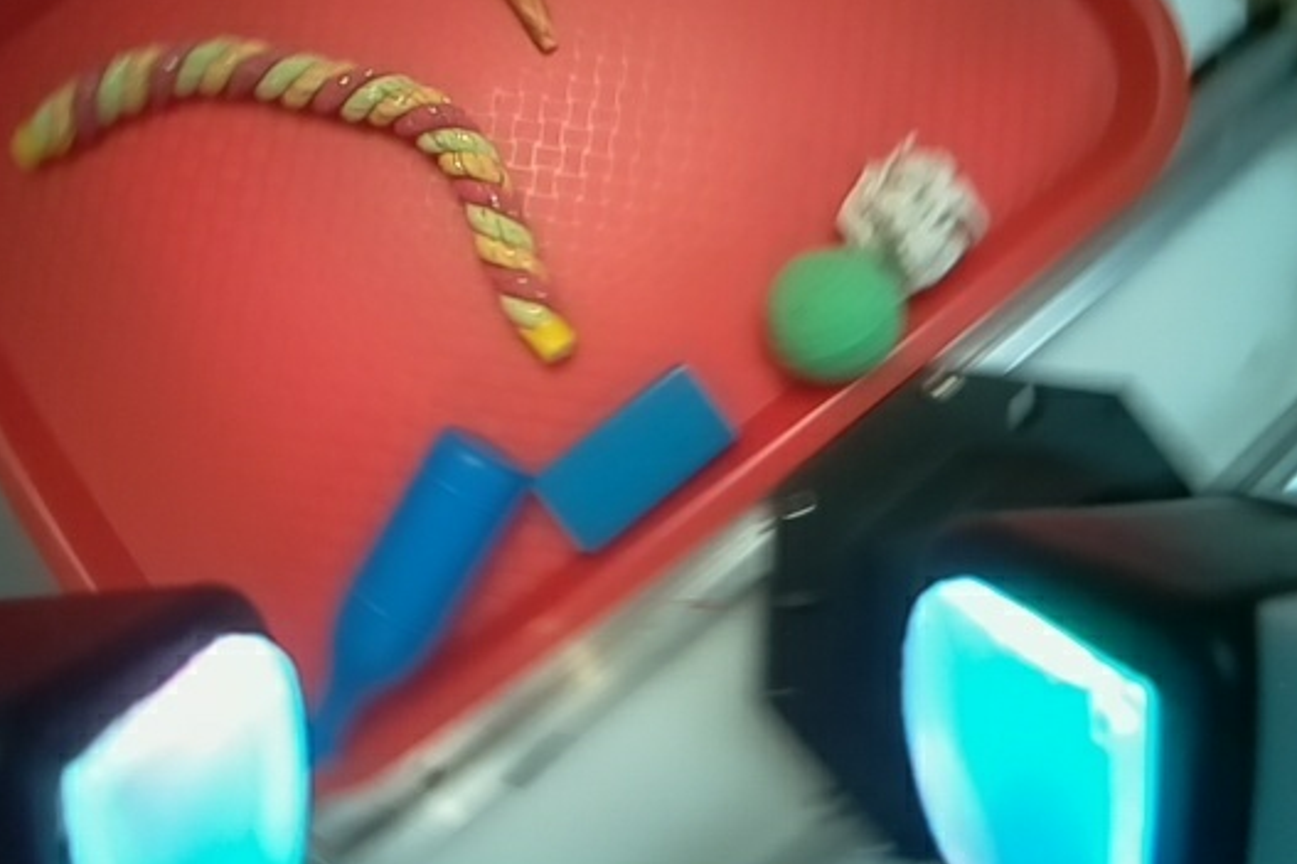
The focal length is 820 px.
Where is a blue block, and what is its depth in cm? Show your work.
Location: (668, 434)
Endpoints: (559, 519), (710, 400)
Size in pixels = √((710 − 559)² + (519 − 400)²) = 192 px
True size ≈ 6.0 cm
Depth = focal length × true size ÷ size in pixels = 820 × 6.0 ÷ 192 = 25.6 cm
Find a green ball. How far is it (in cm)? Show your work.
Location: (838, 311)
Endpoints: (769, 316), (904, 316)
Size in pixels = 904 − 769 = 135 px
True size ≈ 4.1 cm
Depth = focal length × true size ÷ size in pixels = 820 × 4.1 ÷ 135 = 24.9 cm
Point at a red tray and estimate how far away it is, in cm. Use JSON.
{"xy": [203, 336], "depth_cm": 27.2}
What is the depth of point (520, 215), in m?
0.270
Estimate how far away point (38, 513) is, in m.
0.255
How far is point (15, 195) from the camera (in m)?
0.279
